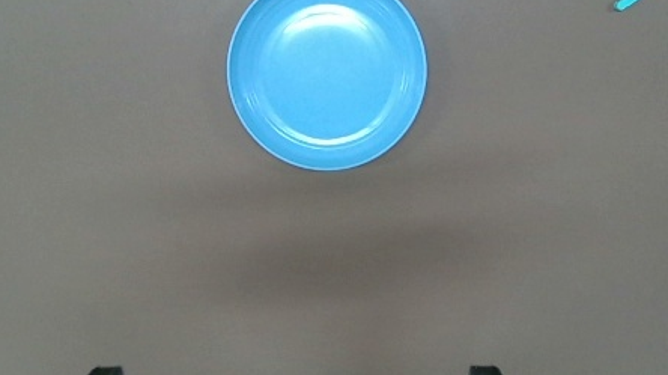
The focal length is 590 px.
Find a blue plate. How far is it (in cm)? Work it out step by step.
Location: (327, 71)
Edges: (226, 70), (428, 70)
Apparent span = 428 - 226 = 202 px
Physical span ~ 20.0 cm
Distance = focal length * physical span / apparent span = 590 * 20.0 / 202 = 58.4 cm
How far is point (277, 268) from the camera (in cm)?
64.8
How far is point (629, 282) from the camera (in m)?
0.65
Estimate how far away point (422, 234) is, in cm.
63.9
